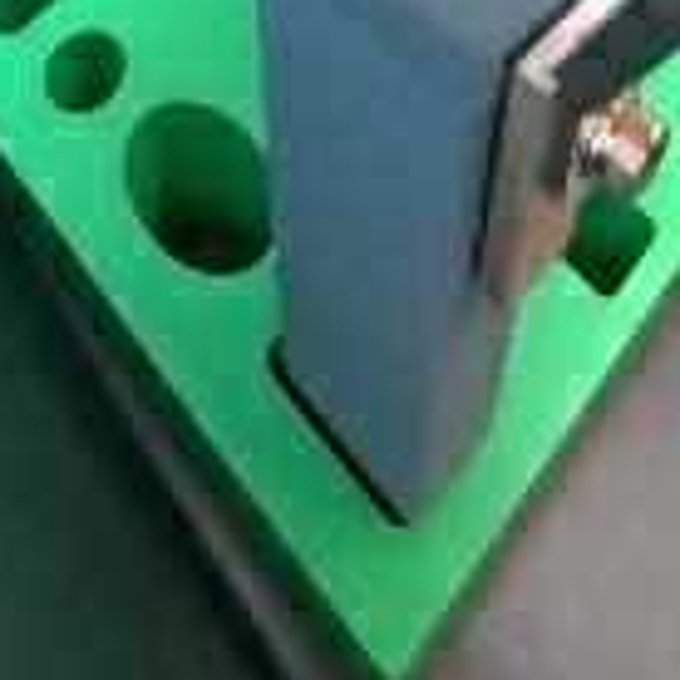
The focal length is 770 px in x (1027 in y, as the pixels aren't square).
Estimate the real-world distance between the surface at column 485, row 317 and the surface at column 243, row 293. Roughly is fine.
around 8 centimetres
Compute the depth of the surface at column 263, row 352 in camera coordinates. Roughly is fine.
around 21 centimetres
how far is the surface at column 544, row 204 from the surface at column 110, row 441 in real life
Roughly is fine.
around 16 centimetres
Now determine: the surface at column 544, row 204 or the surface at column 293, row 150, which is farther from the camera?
the surface at column 293, row 150
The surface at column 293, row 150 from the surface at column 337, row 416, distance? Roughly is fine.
around 6 centimetres
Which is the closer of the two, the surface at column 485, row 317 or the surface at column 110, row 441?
the surface at column 485, row 317
